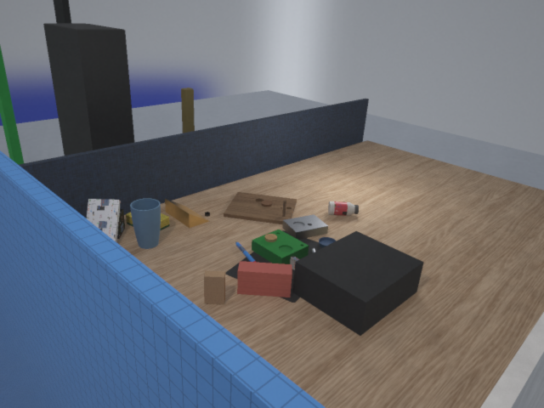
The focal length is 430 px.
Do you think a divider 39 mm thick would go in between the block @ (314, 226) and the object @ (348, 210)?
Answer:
Yes.
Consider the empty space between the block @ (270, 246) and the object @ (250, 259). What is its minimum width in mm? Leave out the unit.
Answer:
20
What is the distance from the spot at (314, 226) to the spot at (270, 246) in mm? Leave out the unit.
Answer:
188
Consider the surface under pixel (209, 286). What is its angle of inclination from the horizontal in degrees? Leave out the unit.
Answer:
90
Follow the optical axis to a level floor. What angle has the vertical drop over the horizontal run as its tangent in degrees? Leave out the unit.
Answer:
25
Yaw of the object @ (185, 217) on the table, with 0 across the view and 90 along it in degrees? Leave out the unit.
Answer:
47
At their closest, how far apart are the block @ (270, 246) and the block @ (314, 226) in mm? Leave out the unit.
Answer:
34
